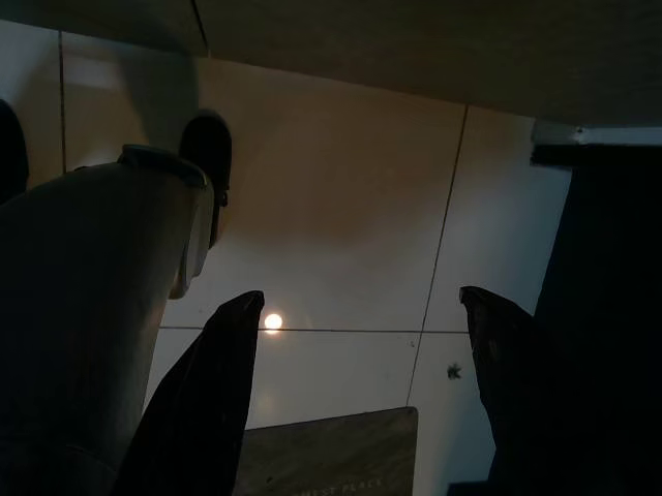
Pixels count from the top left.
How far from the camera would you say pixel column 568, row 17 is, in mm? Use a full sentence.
The camera sees pixel column 568, row 17 at a depth of 240 mm.
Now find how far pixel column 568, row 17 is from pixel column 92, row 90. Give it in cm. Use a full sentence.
The Euclidean distance from pixel column 92, row 90 to pixel column 568, row 17 measures 50.8 cm.
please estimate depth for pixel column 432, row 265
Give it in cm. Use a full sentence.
Pixel column 432, row 265 is at a depth of 69.2 cm.
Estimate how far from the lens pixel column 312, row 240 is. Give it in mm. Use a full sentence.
The camera sees pixel column 312, row 240 at a depth of 630 mm.
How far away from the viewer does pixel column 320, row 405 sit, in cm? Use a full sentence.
Looking through the camera, pixel column 320, row 405 is about 71.1 cm away.
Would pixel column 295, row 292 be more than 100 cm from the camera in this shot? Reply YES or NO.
NO
